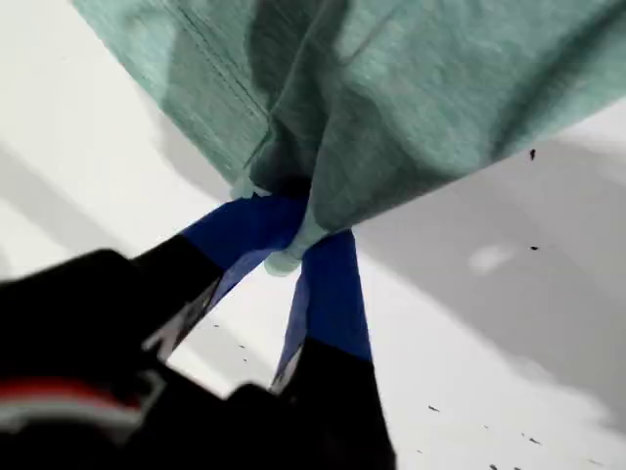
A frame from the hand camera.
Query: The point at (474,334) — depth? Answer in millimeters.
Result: 175
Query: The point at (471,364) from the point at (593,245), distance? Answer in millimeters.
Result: 66
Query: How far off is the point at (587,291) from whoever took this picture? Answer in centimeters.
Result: 15.0
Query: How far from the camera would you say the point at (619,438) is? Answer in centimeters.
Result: 18.0
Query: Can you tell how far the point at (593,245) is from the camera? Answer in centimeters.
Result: 14.1
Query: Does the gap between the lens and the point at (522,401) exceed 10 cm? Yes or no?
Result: Yes
